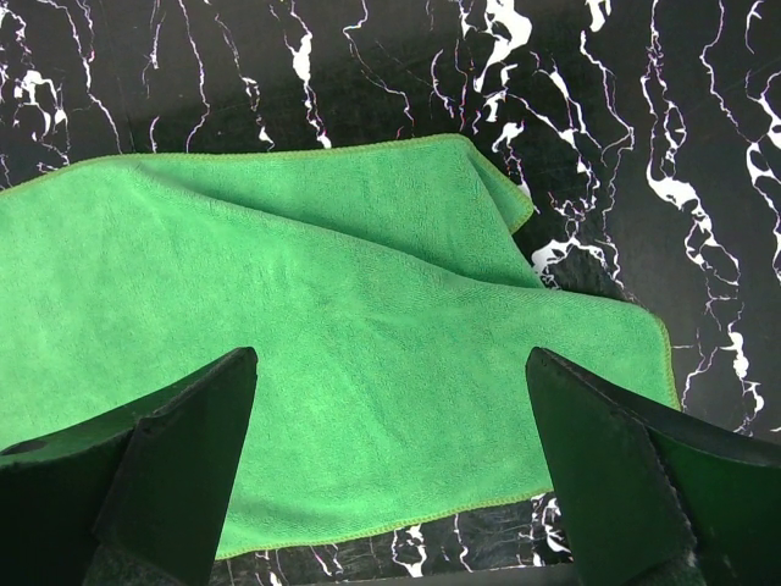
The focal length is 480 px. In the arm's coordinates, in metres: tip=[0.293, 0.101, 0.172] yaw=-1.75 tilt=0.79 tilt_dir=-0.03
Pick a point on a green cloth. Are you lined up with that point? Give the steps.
Green cloth: at (381, 289)
Where the gripper would land if lowered vertically: (429, 306)
Gap right in the picture ≈ -0.031 m
Gap up in the picture ≈ 0.011 m
Picture right, in the arm's axes = (cos(yaw), sin(yaw)) = (cos(-1.75), sin(-1.75)) = (-0.178, -0.984)
Picture up, in the arm's axes = (-sin(yaw), cos(yaw)) = (0.984, -0.178)
Move = gap right · picture right + gap up · picture up = -0.031 · (-0.178, -0.984) + 0.011 · (0.984, -0.178) = (0.016, 0.029) m
Goal = tip + move = (0.293, 0.101) + (0.016, 0.029) = (0.309, 0.130) m
Length of the move = √(0.016² + 0.029²) = 0.033 m
Lined up (within 0.02 m)? 0.033 ≥ 0.02, so no
